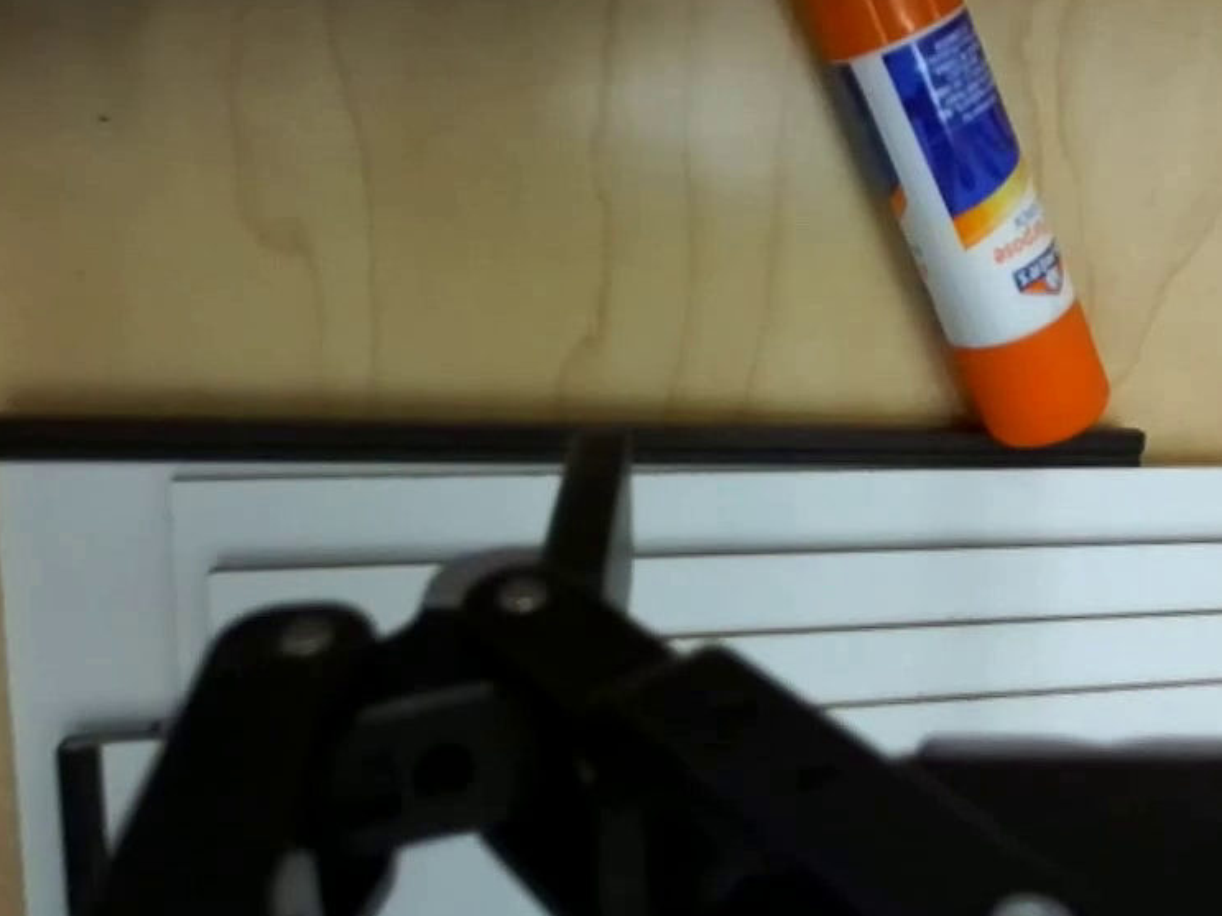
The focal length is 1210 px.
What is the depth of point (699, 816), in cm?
8.5
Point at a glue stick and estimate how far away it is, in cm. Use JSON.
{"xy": [882, 0], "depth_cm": 21.6}
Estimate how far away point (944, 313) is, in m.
0.240
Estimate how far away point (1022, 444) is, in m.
0.247
